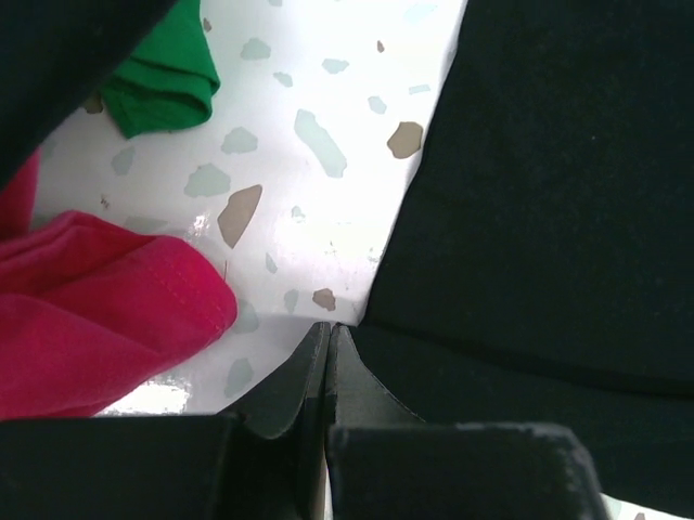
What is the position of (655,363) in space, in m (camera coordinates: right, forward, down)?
(0.161, 0.223, 0.053)

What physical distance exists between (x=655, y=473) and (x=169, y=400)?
9.93 inches

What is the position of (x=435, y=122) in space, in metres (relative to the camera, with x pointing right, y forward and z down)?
(0.037, 0.192, -0.064)

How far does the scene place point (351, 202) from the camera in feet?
0.601

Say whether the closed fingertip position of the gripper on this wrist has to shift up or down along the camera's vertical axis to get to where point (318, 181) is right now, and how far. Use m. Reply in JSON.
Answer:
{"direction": "up", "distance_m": 0.059}

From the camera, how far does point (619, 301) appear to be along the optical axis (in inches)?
8.55

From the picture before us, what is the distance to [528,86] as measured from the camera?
0.202 m

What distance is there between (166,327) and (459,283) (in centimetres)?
12.5

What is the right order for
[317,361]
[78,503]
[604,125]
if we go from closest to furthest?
[78,503] < [317,361] < [604,125]

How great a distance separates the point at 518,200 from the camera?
0.202m

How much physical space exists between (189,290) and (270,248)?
0.039m

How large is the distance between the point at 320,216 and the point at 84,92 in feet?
0.376

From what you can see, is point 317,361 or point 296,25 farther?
point 296,25

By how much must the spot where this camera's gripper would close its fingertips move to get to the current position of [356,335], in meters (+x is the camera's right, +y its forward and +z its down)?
(0.009, 0.036, 0.007)

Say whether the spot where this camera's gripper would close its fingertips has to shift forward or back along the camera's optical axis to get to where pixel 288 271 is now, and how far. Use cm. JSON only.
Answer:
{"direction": "forward", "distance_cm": 2.9}

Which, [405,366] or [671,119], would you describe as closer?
[405,366]

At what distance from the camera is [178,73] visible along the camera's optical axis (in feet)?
0.488

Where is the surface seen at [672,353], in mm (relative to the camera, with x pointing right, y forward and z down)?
(172, 226, 49)

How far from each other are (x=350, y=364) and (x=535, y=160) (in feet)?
0.505

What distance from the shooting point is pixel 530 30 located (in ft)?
0.661

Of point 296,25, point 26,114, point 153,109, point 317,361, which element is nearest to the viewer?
point 26,114

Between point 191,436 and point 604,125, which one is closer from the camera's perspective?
point 191,436

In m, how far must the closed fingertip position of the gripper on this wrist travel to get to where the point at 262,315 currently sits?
0.040

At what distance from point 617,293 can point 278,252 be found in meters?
0.174

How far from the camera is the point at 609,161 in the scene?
0.702ft

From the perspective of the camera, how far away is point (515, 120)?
0.201m

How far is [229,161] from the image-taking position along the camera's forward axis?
170 millimetres
